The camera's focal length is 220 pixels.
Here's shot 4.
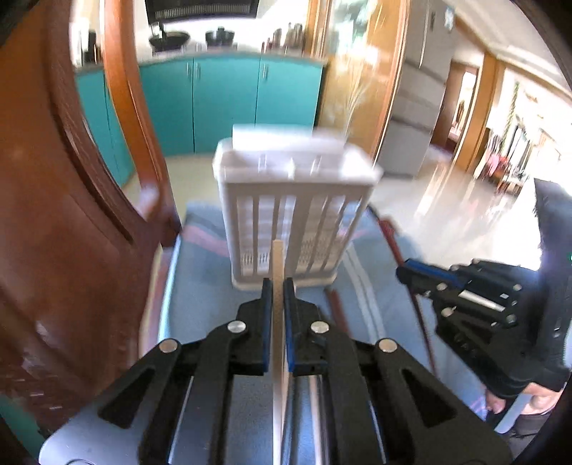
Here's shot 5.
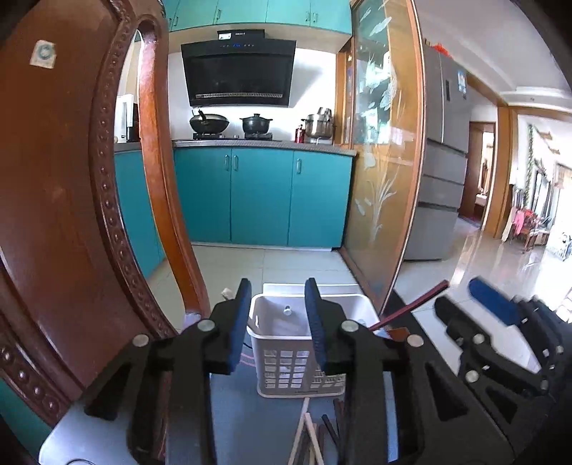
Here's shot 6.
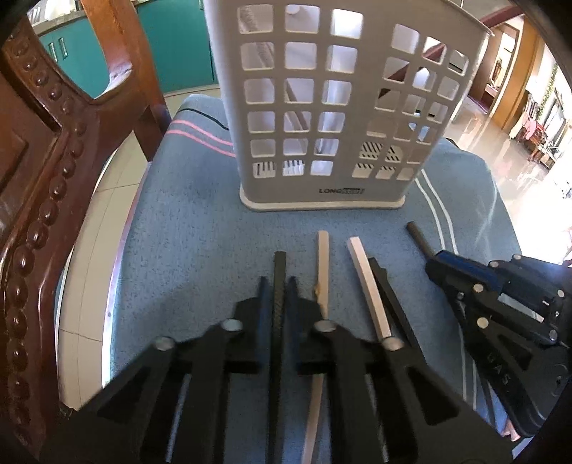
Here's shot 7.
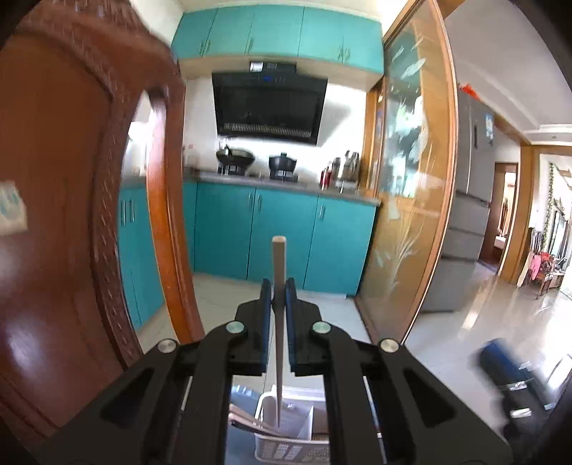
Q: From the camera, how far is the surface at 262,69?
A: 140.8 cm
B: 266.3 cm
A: A
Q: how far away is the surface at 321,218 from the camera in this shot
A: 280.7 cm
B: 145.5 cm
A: B
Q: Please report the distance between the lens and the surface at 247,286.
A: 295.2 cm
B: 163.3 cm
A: B
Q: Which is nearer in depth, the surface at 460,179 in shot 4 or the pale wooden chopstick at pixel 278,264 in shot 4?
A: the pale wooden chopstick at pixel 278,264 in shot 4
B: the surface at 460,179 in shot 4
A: A
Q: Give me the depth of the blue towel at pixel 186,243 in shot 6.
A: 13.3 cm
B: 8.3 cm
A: A
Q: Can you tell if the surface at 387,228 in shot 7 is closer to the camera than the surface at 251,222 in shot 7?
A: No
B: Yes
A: B
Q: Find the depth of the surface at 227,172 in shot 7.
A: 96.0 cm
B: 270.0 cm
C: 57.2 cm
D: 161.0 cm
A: D
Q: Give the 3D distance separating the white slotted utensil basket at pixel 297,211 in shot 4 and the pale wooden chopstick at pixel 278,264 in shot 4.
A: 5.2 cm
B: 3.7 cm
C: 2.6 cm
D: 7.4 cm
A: D
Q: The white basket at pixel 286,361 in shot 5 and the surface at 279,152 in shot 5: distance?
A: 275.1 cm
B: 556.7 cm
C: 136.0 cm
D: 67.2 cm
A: C
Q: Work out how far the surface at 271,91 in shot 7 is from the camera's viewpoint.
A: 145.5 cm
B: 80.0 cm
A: A
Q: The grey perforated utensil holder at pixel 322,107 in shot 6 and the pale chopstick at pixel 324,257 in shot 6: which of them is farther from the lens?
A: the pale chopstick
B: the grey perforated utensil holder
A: A
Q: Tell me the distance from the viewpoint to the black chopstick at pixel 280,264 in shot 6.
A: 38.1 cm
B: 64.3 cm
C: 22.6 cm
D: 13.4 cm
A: D
